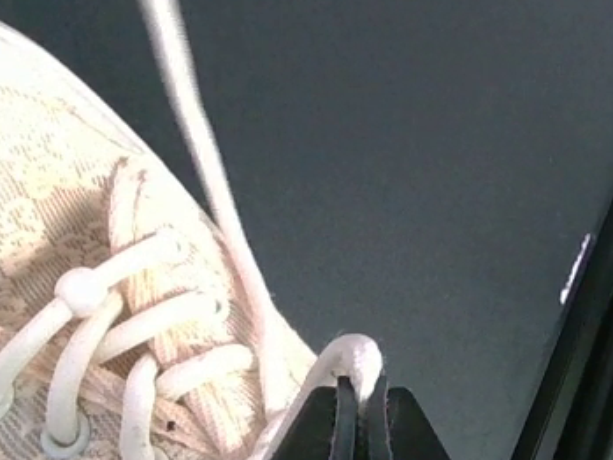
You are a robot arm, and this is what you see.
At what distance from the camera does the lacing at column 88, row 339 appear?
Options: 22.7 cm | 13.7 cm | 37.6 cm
13.7 cm

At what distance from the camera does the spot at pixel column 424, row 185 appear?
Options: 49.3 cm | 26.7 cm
26.7 cm

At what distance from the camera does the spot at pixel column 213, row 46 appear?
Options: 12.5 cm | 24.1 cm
24.1 cm

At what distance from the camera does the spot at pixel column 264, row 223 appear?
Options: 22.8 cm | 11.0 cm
22.8 cm

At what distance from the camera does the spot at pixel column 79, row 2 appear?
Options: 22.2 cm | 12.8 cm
22.2 cm

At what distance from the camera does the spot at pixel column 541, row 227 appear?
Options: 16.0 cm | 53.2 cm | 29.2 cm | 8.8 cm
29.2 cm

